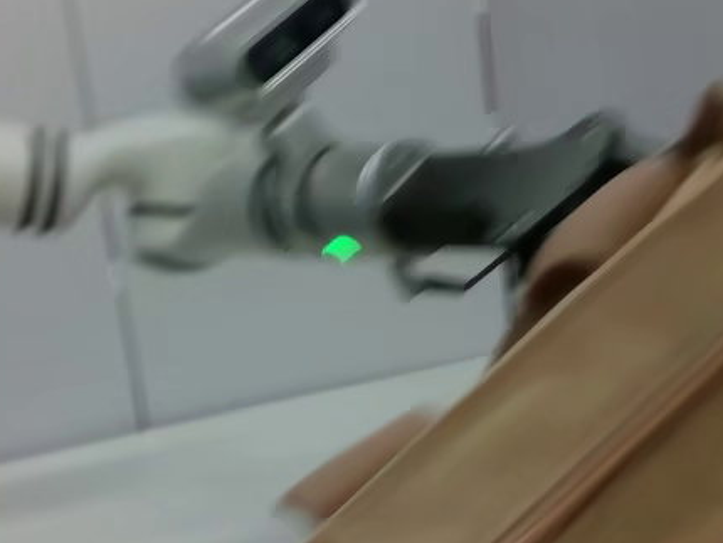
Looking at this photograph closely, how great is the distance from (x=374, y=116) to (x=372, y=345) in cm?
22.9

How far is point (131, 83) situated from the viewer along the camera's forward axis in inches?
35.64

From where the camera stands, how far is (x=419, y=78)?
39.54 inches

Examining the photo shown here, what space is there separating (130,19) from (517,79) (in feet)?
1.22

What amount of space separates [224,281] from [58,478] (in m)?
0.23

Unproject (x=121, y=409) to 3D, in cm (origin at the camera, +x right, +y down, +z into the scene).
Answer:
(-22.3, 12.9, 94.5)

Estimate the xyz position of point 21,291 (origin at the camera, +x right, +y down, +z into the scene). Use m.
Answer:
(-0.302, 0.018, 0.900)

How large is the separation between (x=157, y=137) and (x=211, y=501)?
36.6 cm

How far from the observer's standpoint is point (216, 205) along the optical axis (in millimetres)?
518

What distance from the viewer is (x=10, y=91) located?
870 mm

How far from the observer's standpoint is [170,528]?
759 mm

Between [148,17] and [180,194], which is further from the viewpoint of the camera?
[148,17]

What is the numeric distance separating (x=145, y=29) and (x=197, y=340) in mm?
288

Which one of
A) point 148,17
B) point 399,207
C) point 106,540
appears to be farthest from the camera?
point 148,17

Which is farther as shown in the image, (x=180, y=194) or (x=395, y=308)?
(x=395, y=308)

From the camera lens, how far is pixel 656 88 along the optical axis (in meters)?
0.85

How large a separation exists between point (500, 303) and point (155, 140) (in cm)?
60.7

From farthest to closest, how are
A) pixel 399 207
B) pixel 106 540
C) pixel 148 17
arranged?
pixel 148 17 > pixel 106 540 > pixel 399 207

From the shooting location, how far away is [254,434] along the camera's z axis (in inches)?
36.43

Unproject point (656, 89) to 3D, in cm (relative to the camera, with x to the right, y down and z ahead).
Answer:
(24.2, -14.9, 84.8)

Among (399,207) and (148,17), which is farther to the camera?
(148,17)

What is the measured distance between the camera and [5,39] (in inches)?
33.96

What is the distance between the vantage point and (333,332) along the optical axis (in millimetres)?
1012
